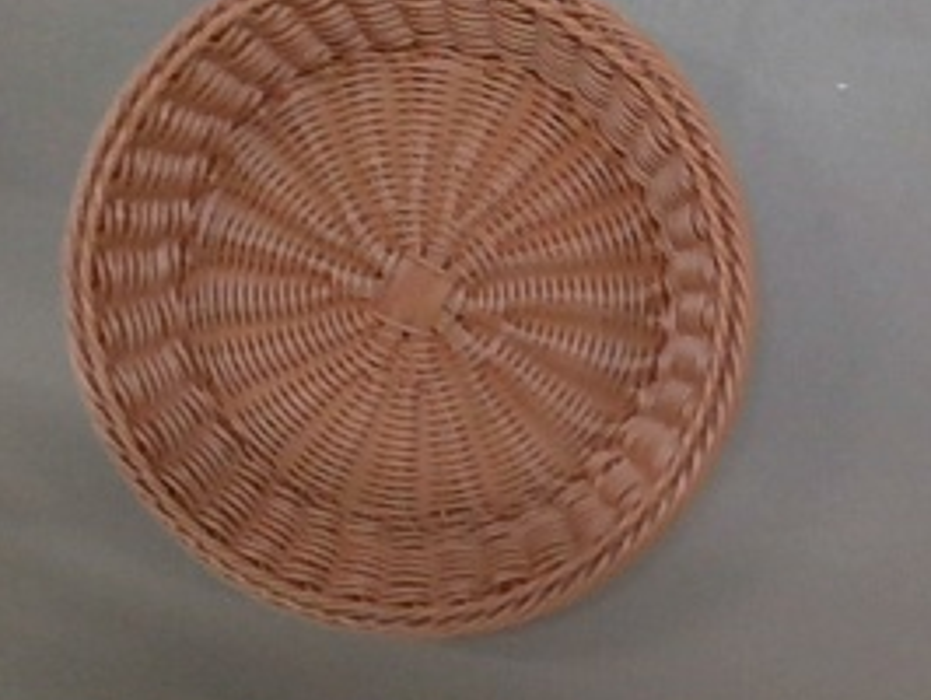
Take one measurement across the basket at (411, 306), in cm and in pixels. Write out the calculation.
Physical size ≈ 28.8 cm
Edge pixels: (68, 290), (750, 290)
Size in pixels = 750 − 68 = 682 px
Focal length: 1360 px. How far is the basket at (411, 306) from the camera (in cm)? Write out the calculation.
Depth = focal length × physical size ÷ size in pixels = 1360 × 28.8 ÷ 682 = 57.4 cm
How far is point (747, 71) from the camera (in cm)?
61.1
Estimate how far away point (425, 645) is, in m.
0.653
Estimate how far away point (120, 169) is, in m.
0.570
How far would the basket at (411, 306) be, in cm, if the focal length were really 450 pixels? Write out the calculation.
Depth = focal length × physical size ÷ size in pixels = 450 × 28.8 ÷ 682 = 19.0 cm
